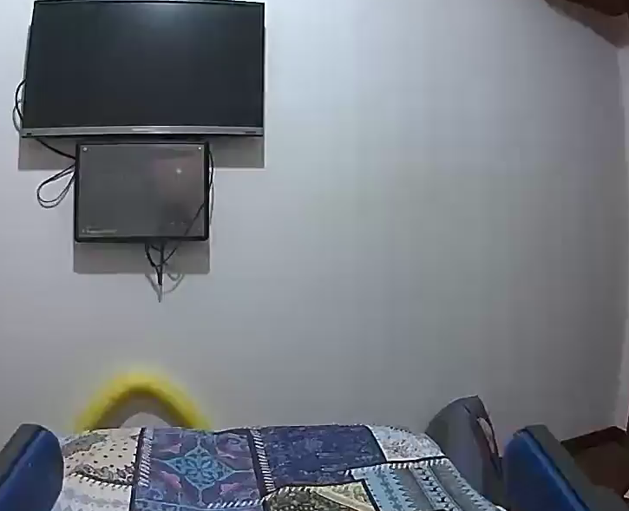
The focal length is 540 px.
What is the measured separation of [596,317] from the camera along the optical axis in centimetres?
207.8

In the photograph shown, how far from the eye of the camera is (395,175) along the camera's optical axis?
1758 millimetres

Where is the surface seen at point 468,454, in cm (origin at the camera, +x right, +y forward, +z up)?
(51.0, 161.4, -64.4)

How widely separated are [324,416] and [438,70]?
1266mm

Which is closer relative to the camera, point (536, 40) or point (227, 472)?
point (227, 472)

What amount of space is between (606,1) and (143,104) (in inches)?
78.47

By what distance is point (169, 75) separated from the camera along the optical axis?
146.4 centimetres

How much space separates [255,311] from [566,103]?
1.521 m

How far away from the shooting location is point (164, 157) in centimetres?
146.6

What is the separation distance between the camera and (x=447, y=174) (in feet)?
5.963

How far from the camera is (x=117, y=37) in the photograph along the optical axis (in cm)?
141.3

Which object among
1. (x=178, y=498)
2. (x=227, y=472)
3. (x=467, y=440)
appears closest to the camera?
(x=178, y=498)

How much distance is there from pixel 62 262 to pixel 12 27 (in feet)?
2.546

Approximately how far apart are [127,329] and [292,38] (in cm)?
105.8

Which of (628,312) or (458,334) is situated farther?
(628,312)

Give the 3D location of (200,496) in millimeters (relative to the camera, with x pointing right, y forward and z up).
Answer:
(-170, 739, -366)

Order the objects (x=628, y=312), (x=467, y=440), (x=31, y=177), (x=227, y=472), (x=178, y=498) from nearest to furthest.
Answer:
1. (x=178, y=498)
2. (x=227, y=472)
3. (x=31, y=177)
4. (x=467, y=440)
5. (x=628, y=312)

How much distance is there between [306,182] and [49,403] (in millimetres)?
1066

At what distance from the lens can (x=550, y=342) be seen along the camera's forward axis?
1.999m

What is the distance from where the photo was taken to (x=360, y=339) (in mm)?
1744

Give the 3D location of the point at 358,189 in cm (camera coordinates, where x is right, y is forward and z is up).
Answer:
(14.4, 172.1, 21.4)

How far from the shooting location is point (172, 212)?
147.9cm

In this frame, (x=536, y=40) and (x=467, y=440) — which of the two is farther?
(x=536, y=40)
